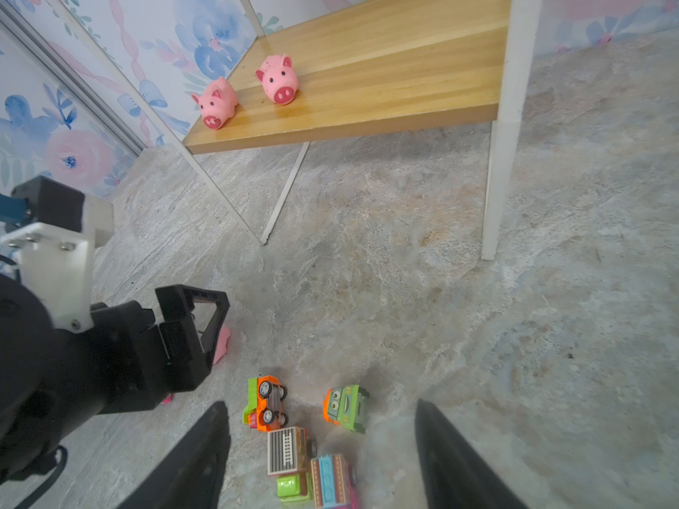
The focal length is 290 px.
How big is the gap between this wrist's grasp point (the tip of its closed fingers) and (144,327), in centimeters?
14.1

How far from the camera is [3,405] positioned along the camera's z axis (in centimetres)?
8.0

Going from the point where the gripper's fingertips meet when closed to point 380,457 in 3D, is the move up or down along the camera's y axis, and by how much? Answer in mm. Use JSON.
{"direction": "down", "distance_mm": 106}

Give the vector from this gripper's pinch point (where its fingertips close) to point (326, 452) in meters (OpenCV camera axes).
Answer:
(-0.005, 0.112, 0.156)

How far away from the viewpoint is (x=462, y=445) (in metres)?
0.073

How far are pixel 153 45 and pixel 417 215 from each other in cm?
60.0

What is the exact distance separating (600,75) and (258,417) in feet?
1.736

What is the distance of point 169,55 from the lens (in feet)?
1.797

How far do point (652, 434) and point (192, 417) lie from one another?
383 millimetres

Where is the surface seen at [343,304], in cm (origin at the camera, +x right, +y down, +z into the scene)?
(0.3, 5.2, 31.7)

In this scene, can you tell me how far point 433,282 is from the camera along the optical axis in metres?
0.299

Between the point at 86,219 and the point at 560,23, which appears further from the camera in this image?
the point at 560,23

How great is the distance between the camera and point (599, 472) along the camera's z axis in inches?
7.85

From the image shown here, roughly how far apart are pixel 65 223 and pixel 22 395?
121mm

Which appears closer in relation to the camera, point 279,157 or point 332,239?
point 332,239

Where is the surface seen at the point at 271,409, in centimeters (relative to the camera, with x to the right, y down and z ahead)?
(-6.4, 13.4, 26.1)

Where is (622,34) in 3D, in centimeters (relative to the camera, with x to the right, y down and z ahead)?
(37.3, -27.2, 40.5)

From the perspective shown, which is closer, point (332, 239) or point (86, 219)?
point (86, 219)

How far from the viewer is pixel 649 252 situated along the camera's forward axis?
0.256 meters

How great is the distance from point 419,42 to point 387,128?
86 mm

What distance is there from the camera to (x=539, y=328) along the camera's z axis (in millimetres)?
251

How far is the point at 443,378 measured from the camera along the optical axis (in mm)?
253

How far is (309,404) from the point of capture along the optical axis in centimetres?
27.4

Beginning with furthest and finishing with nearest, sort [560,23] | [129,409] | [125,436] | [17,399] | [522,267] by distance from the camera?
[560,23]
[125,436]
[522,267]
[129,409]
[17,399]

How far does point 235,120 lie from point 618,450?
14.92 inches

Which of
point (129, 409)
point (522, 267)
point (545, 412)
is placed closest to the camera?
point (129, 409)

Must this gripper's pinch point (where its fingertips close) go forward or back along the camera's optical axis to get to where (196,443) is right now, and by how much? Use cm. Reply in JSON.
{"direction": "back", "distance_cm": 2.2}
